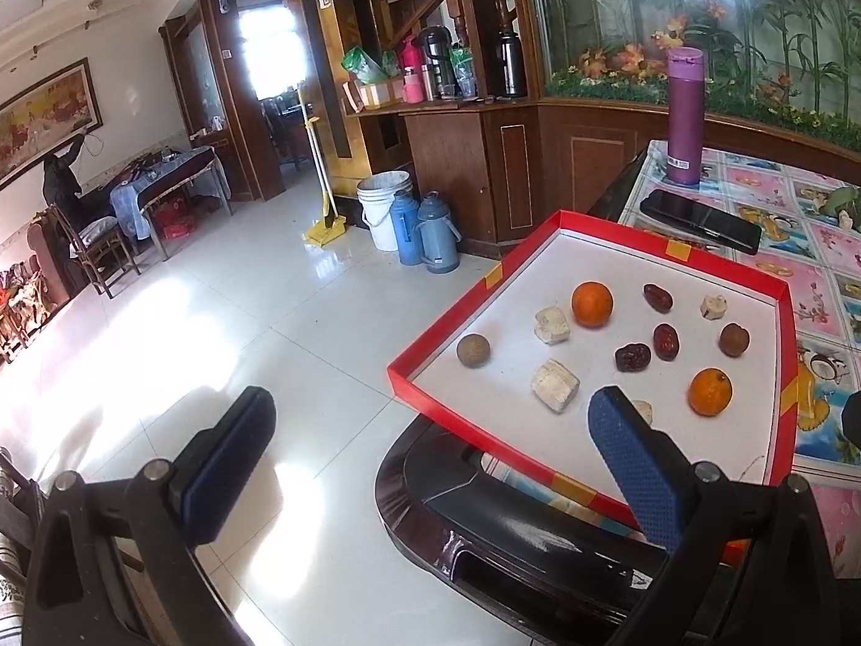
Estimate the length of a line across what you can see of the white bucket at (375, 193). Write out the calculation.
Physical size ~ 38.1 cm
Opposite edges: (372, 239), (387, 171)
Size in the image = sqrt((387 - 372)**2 + (239 - 171)**2) = 70 px
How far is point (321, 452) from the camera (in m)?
1.088
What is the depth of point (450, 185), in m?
1.739
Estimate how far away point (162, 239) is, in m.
3.057
